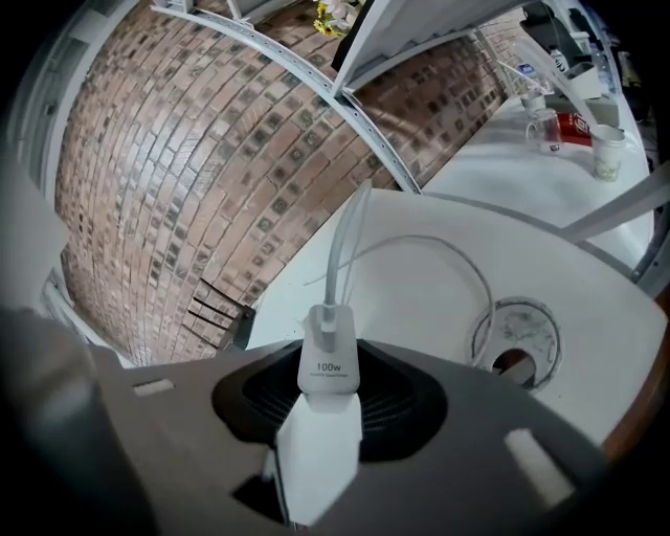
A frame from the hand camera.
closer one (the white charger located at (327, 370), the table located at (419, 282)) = The white charger.
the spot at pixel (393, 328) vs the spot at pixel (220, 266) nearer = The spot at pixel (393, 328).
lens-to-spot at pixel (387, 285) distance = 0.17 m.
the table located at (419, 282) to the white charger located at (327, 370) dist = 0.12 m.
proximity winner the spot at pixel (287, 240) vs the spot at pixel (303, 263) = The spot at pixel (303, 263).
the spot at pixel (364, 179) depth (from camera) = 0.46 m.
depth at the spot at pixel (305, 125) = 0.36 m.
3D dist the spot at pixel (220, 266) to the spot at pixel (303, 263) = 0.35 m.
